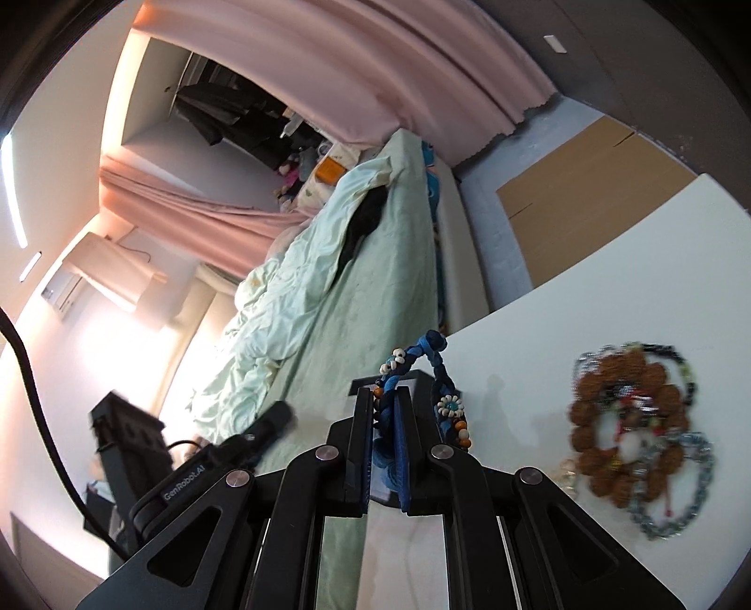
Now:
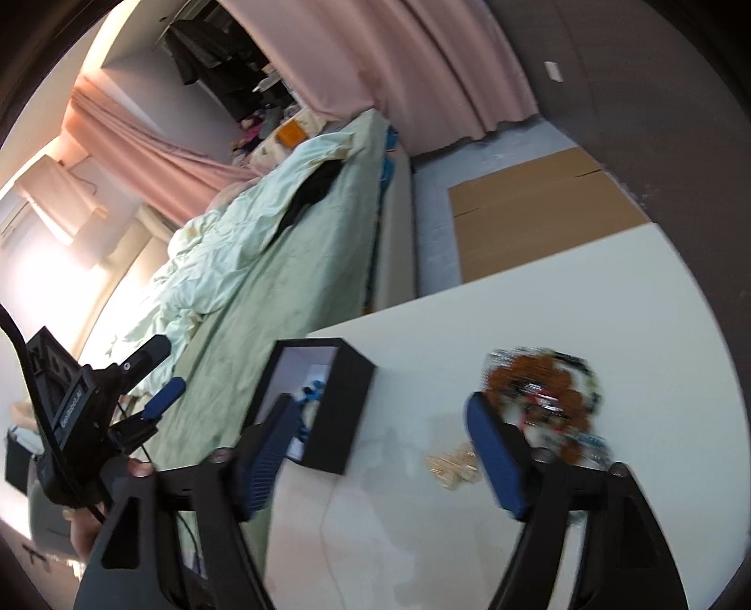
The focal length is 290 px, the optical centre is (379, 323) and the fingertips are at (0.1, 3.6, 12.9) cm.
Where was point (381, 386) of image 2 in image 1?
[468, 414]
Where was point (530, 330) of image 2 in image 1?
[614, 323]
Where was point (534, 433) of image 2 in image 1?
[632, 440]
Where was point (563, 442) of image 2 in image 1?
[662, 446]
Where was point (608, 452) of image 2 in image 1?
[706, 448]
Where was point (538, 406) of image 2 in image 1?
[633, 409]
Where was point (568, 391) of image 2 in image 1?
[664, 387]
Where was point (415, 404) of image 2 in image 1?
[505, 428]
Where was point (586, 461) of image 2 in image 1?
[688, 463]
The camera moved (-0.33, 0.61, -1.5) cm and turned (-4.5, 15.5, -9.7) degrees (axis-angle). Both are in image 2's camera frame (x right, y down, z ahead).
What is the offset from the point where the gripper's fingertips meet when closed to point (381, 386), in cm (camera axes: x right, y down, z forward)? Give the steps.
Match in image 1: (468, 414)
Lens distortion: small
With the camera's turn undone = (468, 414) rotated by (4.5, -15.5, 9.7) degrees = (373, 393)
Parallax in x = 373 - 381 = -8 px, too small to triangulate
Estimated depth ≈ 27.1 cm
Right of the camera = (x - centre x) · depth / focal length = (381 - 379) · 27.1 / 290 = 0.2 cm
Down from the camera = (y - centre y) · depth / focal length = (386 - 323) · 27.1 / 290 = 5.9 cm
Offset = (right, down, depth) - fingertips = (0.2, 5.9, 27.1) - (0.1, 3.6, 12.9) = (0.1, 2.3, 14.2) cm
Would the fingertips close on that exact spot? no
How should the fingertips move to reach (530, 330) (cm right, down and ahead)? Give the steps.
Match in image 1: (614, 323)
Lens distortion: too large to triangulate
Estimated depth ≈ 21.5 cm
Right of the camera ≈ 12.4 cm
Down from the camera ≈ 0.6 cm
Offset = (right, down, depth) - fingertips = (12.4, 0.6, 21.5) - (0.1, 3.6, 12.9) = (12.3, -3.0, 8.6) cm
Would the fingertips close on that exact spot? no
